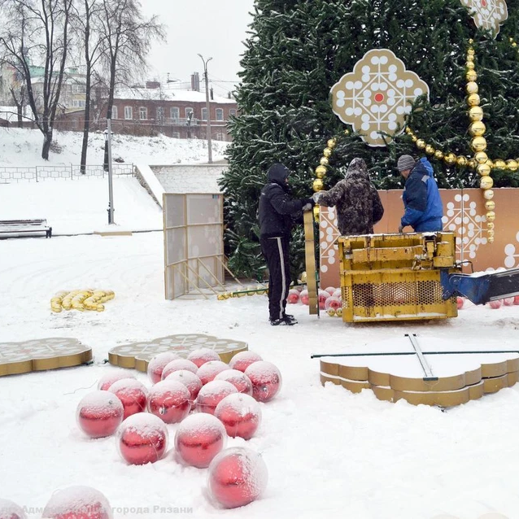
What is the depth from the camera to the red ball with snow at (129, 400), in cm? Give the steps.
Opposite edges: (122, 379), (140, 412)
Physical size across the line of sight ≈ 26.4 cm
Size in the image = √((140 − 122)² + (412 − 379)²) = 38 px
Focal length ≈ 700 px
Depth = focal length × physical size / size in the image = 700 × 26.4 / 38 = 486.3 cm
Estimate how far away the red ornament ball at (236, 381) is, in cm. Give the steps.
Opposite edges: (216, 375), (252, 393)
Physical size across the line of sight ≈ 29.8 cm
Size in the image = √((252 − 216)² + (393 − 375)²) = 40 px
Depth = focal length × physical size / size in the image = 700 × 29.8 / 40 = 521.5 cm
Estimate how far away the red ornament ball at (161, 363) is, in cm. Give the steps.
Opposite edges: (174, 353), (151, 383)
Physical size across the line of sight ≈ 31.1 cm
Size in the image = √((174 − 151)² + (383 − 353)²) = 38 px
Depth = focal length × physical size / size in the image = 700 × 31.1 / 38 = 572.9 cm
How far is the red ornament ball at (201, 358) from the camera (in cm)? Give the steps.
Opposite edges: (189, 360), (215, 352)
Physical size across the line of sight ≈ 23.9 cm
Size in the image = √((215 − 189)² + (360 − 352)²) = 27 px
Depth = focal length × physical size / size in the image = 700 × 23.9 / 27 = 619.6 cm
